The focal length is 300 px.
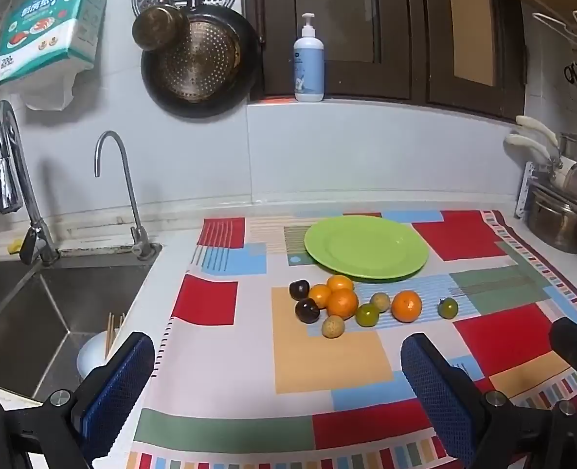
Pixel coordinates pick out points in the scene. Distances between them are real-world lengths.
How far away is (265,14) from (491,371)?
719 millimetres

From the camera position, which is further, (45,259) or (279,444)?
(45,259)

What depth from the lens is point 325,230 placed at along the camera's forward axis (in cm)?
55.9

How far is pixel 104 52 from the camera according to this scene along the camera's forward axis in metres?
0.437

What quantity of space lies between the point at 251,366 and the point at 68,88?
595 millimetres

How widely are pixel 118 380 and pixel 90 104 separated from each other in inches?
24.98

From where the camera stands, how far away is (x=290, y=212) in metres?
0.620

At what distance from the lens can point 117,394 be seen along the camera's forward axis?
70 mm

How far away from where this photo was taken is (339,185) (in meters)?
0.621

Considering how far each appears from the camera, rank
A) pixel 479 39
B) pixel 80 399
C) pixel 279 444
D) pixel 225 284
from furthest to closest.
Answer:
pixel 479 39 → pixel 225 284 → pixel 279 444 → pixel 80 399

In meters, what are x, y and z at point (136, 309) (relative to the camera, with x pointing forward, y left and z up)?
(0.384, 0.220, -0.107)

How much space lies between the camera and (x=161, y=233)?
0.603 m

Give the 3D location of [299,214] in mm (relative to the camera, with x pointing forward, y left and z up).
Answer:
(618, -24, 41)

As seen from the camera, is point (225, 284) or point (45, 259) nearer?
point (225, 284)

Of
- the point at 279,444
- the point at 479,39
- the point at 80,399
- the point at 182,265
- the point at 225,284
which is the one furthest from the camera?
the point at 479,39

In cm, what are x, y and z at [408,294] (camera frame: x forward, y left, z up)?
(35.5, -15.4, -7.5)

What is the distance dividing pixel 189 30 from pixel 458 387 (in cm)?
57.1

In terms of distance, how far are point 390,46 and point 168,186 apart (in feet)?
1.902

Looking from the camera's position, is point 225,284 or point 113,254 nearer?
point 225,284

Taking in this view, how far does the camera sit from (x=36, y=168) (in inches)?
20.55

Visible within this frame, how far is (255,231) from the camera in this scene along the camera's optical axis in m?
0.586

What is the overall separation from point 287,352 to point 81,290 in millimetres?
509

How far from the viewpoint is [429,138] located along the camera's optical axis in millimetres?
583
